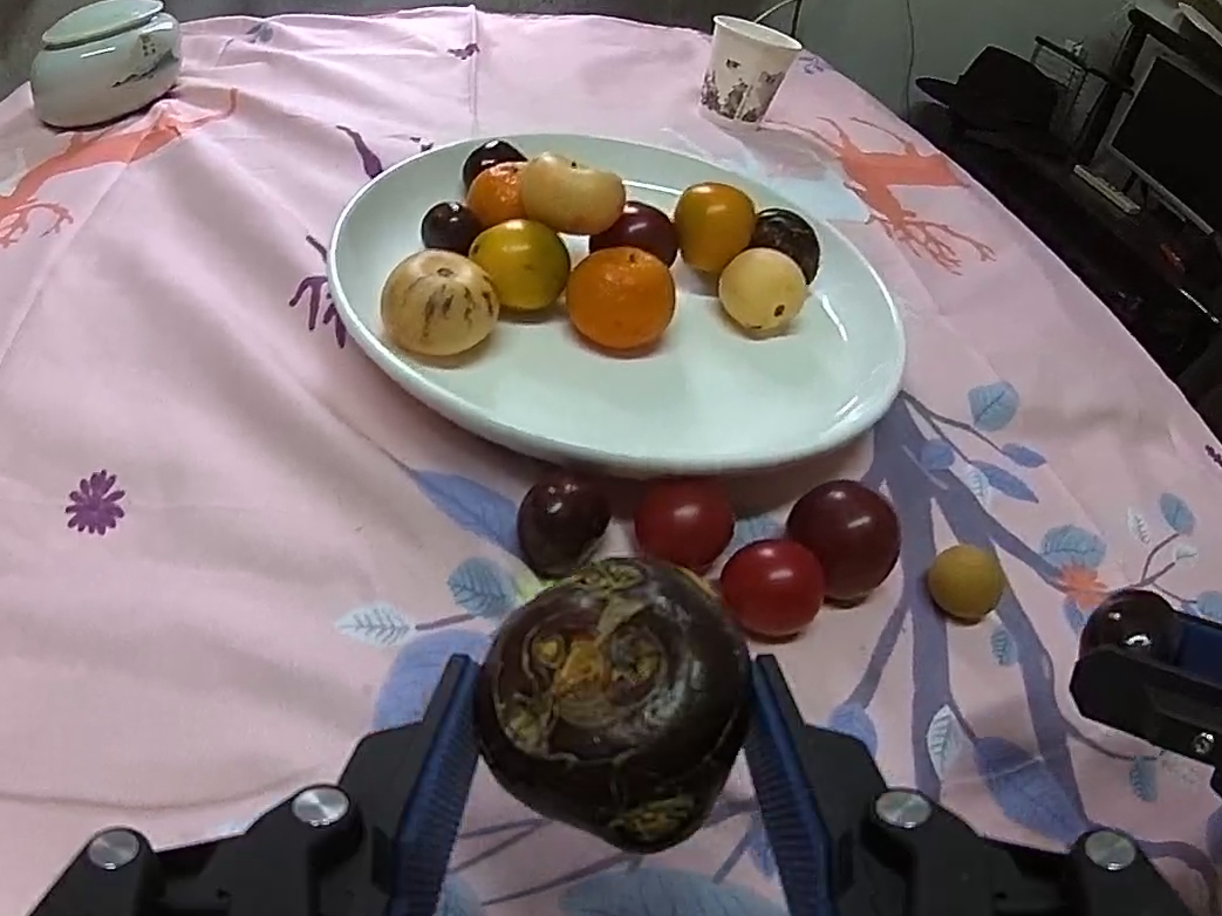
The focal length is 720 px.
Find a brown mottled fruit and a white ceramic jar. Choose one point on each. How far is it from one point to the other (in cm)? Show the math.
Brown mottled fruit: at (612, 687), depth ≈ 10.6 cm
White ceramic jar: at (104, 63), depth ≈ 37.1 cm
Gap in the image plane ≈ 51.5 cm
Depth gap = 37.1 - 10.6 = 26.5 cm
Straight-line distance = √(gap in the image plane² + depth gap²) = √(51.5² + 26.5²) = 57.9 cm
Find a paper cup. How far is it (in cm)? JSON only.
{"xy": [749, 63], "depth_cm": 47.3}
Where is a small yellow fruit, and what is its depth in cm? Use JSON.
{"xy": [963, 581], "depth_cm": 23.3}
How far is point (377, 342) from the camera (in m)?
0.232
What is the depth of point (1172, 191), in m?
1.067
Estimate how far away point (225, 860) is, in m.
0.069
